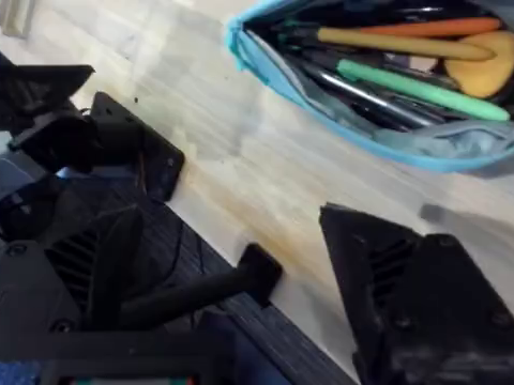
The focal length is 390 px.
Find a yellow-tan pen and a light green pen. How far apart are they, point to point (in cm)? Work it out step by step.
Yellow-tan pen: at (406, 46), depth ≈ 26.7 cm
Light green pen: at (422, 90), depth ≈ 25.3 cm
Offset in the image plane ≈ 3.4 cm
Depth offset = 26.7 - 25.3 = 1.4 cm
Total distance = √(offset in the image plane² + depth offset²) = √(3.4² + 1.4²) = 3.7 cm
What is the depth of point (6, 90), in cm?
25.2
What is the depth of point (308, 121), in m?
0.355
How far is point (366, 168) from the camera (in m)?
0.323
